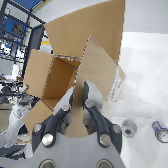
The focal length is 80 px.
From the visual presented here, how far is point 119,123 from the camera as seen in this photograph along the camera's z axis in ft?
1.215

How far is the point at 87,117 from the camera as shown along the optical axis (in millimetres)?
80

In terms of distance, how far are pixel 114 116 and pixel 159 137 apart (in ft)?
0.613

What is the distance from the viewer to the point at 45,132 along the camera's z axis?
2.27 inches

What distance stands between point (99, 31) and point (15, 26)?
4.524 metres

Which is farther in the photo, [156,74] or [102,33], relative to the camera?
[156,74]

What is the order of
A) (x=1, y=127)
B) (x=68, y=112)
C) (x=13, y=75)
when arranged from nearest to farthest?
(x=68, y=112) → (x=1, y=127) → (x=13, y=75)

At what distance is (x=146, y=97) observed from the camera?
1.067 ft

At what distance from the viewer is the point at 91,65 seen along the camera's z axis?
120mm

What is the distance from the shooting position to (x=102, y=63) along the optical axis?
0.139 meters

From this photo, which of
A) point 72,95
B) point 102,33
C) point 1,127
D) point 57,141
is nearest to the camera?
point 57,141

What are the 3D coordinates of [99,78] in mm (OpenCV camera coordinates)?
(28, -9, 146)

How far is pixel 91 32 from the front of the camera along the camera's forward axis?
169 mm

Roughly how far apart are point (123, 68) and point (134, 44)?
125mm

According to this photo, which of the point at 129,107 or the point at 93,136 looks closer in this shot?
the point at 93,136

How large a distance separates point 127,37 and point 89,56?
39.6cm

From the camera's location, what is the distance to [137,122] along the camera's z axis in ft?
1.090

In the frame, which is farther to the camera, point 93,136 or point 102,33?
point 102,33

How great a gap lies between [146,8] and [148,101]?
1.235 meters

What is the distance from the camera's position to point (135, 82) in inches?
13.84

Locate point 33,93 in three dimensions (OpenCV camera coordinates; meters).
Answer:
(-0.256, 0.051, 0.377)

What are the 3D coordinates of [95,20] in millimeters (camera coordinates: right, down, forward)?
(24, -126, 150)

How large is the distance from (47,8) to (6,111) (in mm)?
3228
